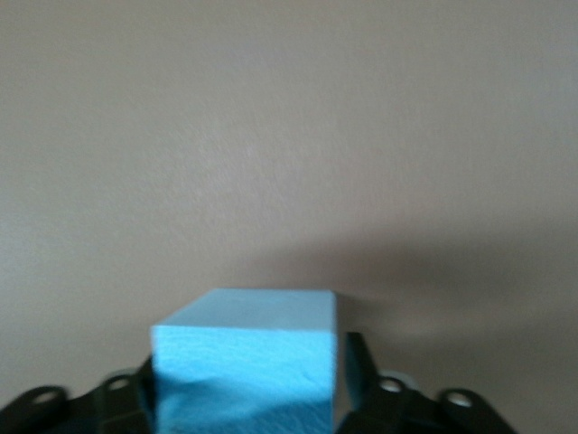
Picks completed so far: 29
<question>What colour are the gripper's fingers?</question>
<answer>The gripper's fingers are black.</answer>
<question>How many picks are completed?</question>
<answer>So far, 29 picks are completed.</answer>
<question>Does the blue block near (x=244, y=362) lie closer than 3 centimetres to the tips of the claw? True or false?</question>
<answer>false</answer>
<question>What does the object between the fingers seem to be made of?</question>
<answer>Possibly foam</answer>
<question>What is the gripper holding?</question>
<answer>The gripper seems to be holding a light blue block.</answer>
